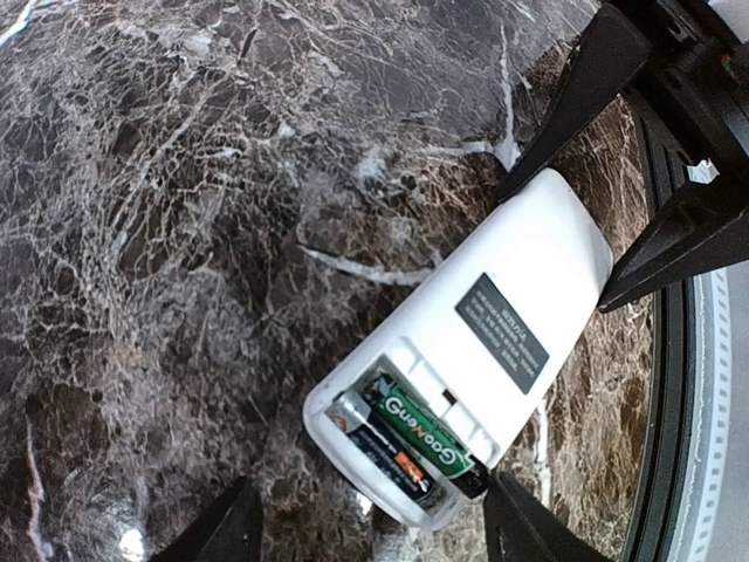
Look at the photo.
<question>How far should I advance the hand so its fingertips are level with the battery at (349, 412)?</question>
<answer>Approx. 12 mm.</answer>
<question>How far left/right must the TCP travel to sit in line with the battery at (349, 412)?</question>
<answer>6 mm to the left.</answer>
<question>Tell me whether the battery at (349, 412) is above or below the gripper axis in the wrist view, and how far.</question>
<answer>18 mm up.</answer>
